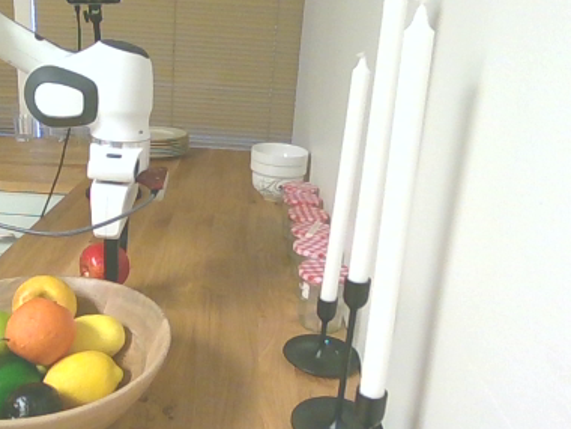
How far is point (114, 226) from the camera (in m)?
0.799
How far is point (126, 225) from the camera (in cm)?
93.9
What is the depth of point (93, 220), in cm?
79.8
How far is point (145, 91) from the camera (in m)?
0.808
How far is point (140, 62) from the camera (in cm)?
79.3
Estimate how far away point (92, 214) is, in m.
0.796
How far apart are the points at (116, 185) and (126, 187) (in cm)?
1.4
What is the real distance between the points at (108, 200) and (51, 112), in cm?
14.5
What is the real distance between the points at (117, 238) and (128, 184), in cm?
9.5
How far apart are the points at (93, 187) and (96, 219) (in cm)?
4.3
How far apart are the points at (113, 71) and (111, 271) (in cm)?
29.4
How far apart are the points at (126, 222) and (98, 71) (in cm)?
25.0
